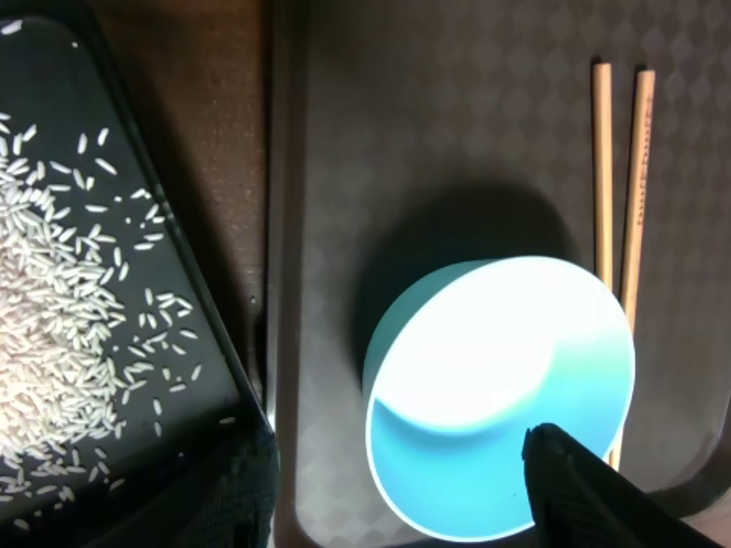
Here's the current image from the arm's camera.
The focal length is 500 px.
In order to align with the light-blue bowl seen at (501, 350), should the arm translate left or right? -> right
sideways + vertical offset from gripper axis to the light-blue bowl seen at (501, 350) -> right: 50 mm, then down: 66 mm
